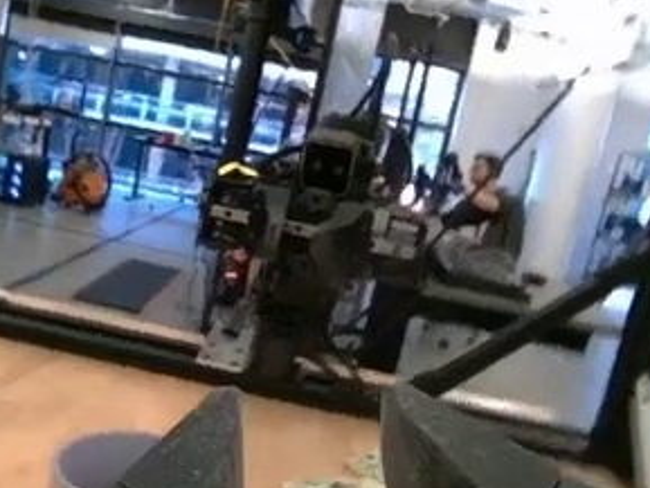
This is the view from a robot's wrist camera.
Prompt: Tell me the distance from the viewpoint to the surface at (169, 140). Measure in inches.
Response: 205.8

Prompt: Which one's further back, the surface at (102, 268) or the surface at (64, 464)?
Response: surface at (102, 268)

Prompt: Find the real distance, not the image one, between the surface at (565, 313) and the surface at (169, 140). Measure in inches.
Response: 186.0

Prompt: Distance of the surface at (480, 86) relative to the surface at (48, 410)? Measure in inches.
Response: 173.8

